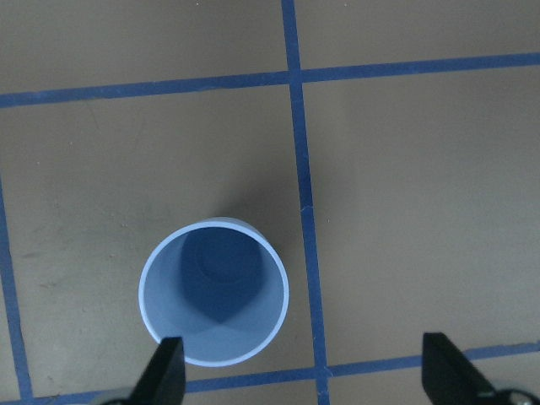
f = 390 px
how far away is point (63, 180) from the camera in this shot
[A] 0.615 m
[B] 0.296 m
[B] 0.296 m
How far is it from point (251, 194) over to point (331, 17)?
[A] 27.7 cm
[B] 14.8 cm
[B] 14.8 cm
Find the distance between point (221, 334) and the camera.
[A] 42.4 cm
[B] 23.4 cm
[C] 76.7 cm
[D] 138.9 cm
[B] 23.4 cm
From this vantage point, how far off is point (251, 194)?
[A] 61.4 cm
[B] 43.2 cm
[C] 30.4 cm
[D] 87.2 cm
[C] 30.4 cm
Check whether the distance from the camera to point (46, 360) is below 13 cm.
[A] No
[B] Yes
[A] No
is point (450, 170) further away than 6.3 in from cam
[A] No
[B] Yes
[B] Yes
